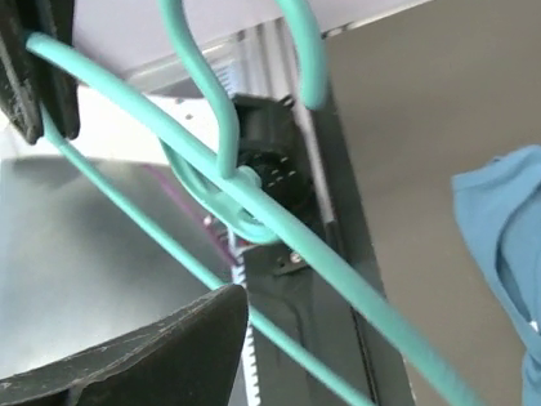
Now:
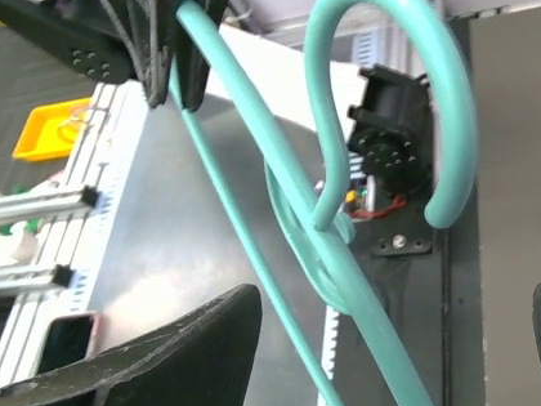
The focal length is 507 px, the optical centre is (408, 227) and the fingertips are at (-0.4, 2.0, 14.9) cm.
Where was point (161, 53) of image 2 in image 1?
[24, 87]
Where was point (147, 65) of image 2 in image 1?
[13, 104]
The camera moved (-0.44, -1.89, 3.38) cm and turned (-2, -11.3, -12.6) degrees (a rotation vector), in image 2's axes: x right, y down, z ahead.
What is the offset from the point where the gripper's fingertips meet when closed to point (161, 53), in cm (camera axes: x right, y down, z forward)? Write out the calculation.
Same point in image 1: (24, 87)
Lens distortion: too large to triangulate
Estimated depth: about 20.3 cm
Right of the camera = (x - centre x) * depth / focal length = (161 - 408) * 20.3 / 507 = -9.9 cm
Down from the camera = (y - centre y) * depth / focal length = (53 - 227) * 20.3 / 507 = -7.0 cm
Offset = (right, down, depth) - fingertips = (-9.9, -7.0, 20.3) - (-0.4, 2.0, 14.9) = (-9.5, -9.0, 5.4) cm
If I closed now, would that point be between the fingertips? no
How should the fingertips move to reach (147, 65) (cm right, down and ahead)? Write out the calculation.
Same point in image 1: (13, 104)
Lens distortion: too large to triangulate
Estimated depth: about 21.1 cm
Right of the camera = (x - centre x) * depth / focal length = (147 - 408) * 21.1 / 507 = -10.9 cm
Down from the camera = (y - centre y) * depth / focal length = (65 - 227) * 21.1 / 507 = -6.7 cm
Offset = (right, down, depth) - fingertips = (-10.9, -6.7, 21.1) - (-0.4, 2.0, 14.9) = (-10.5, -8.7, 6.2) cm
If I closed now, would that point be between the fingertips? no
